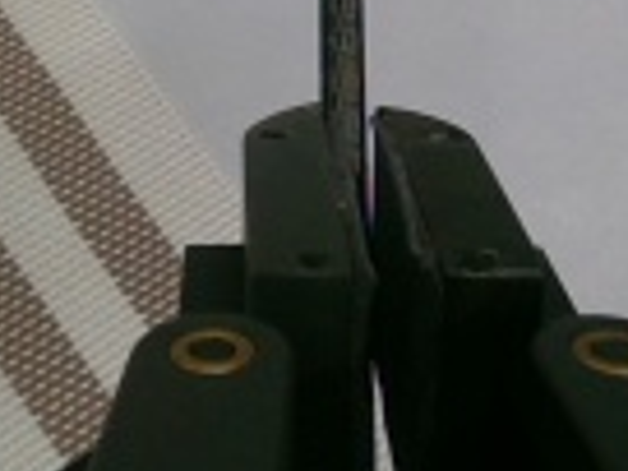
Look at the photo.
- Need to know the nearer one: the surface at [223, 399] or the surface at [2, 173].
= surface at [223, 399]
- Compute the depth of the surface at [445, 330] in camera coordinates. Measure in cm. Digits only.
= 7.6
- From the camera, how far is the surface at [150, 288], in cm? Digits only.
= 16.7
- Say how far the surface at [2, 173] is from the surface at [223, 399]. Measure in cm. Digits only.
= 11.3
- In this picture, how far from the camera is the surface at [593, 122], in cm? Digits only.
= 19.1
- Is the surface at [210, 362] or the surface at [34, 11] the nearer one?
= surface at [210, 362]
